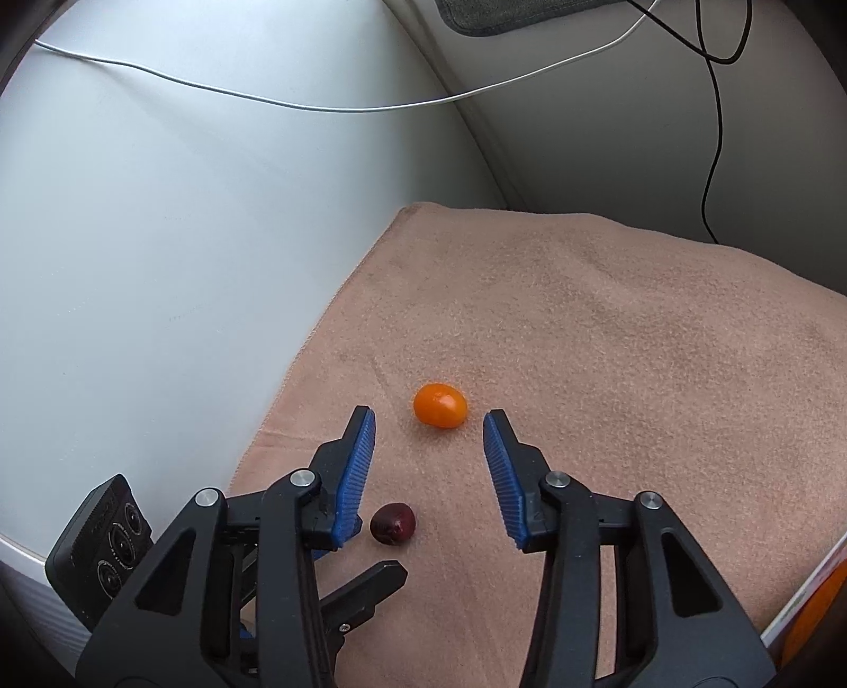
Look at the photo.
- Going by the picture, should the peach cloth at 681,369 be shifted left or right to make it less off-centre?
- Left
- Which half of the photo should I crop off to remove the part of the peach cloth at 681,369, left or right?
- Right
